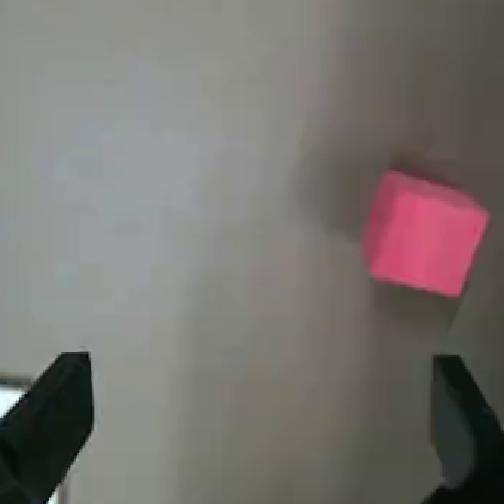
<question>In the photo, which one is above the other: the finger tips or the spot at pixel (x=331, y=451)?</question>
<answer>The finger tips.</answer>
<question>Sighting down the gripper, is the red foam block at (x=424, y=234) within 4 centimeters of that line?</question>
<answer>No.</answer>
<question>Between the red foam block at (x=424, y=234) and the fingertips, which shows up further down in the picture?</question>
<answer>The fingertips.</answer>
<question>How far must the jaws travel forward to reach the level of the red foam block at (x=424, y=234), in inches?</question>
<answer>About 8.0 inches.</answer>
